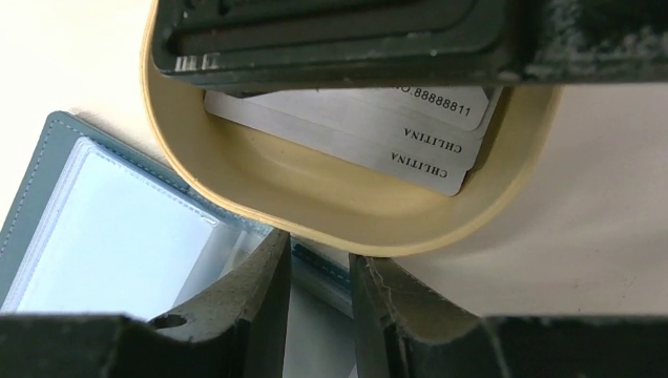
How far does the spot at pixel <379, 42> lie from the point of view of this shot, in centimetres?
It's about 4.6 cm away.
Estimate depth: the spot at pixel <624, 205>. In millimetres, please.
Roughly 143 mm from the viewpoint.
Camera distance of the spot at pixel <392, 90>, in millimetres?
Approximately 137 mm.
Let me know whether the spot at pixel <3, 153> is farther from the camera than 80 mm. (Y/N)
Y
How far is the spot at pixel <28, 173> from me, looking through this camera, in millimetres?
Around 163 mm.
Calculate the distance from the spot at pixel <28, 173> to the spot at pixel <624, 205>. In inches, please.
Best guess: 8.0 in.
